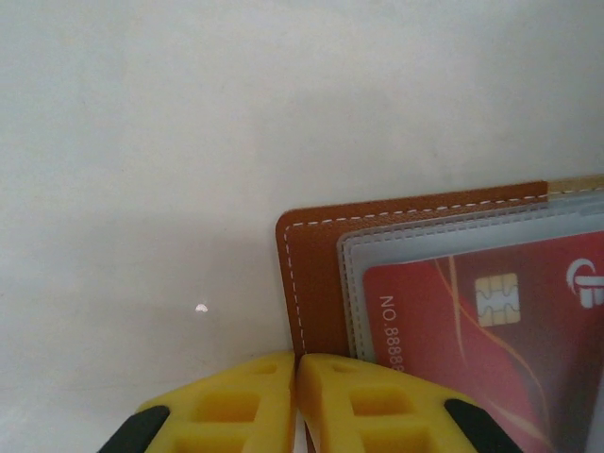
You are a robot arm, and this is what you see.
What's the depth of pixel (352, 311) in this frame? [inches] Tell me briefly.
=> Maybe 2.9 inches.
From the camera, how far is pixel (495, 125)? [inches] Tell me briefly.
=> 2.8 inches, roughly.
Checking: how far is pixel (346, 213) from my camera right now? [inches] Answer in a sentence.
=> I'd say 2.9 inches.
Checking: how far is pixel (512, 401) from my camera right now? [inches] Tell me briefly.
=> Depth: 3.0 inches.
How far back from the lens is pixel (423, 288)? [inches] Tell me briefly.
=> About 2.8 inches from the camera.
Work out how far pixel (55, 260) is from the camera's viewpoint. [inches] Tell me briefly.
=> 3.2 inches, roughly.
